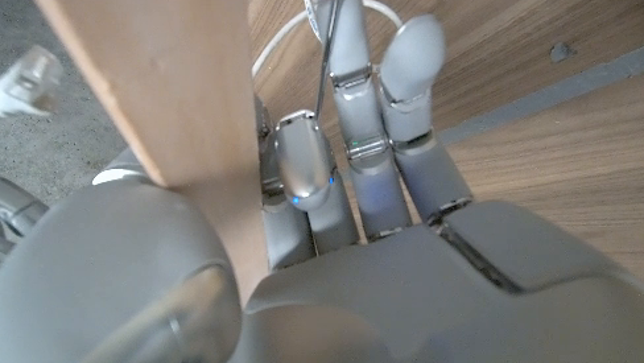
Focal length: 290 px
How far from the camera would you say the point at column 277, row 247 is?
approximately 10.3 centimetres
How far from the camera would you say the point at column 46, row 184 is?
approximately 51.8 centimetres
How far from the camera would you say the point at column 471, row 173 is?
approximately 37.6 centimetres
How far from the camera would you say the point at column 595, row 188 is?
approximately 31.6 centimetres
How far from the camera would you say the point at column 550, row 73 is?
approximately 26.4 centimetres
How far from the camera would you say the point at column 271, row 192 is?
approximately 10.5 centimetres
